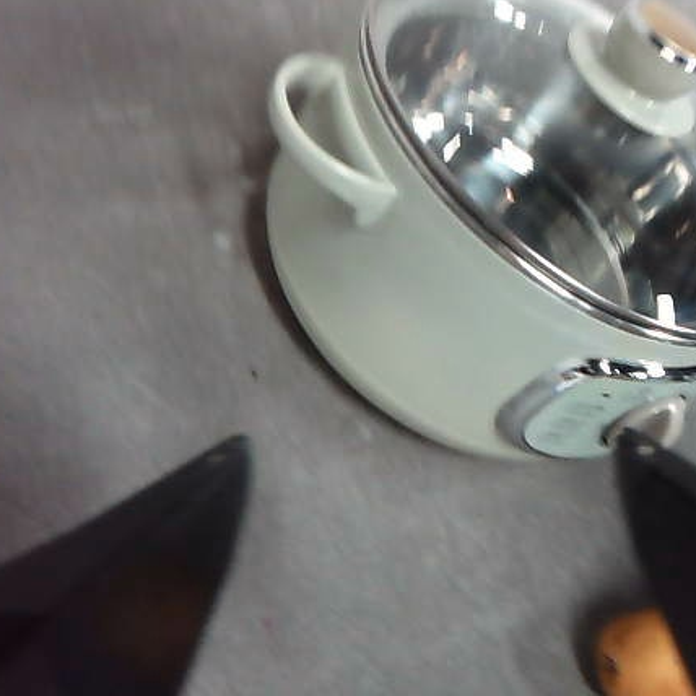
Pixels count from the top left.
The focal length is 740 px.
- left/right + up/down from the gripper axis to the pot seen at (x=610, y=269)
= Right 0.100 m / down 0.054 m
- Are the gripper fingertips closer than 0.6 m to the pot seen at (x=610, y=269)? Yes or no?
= Yes
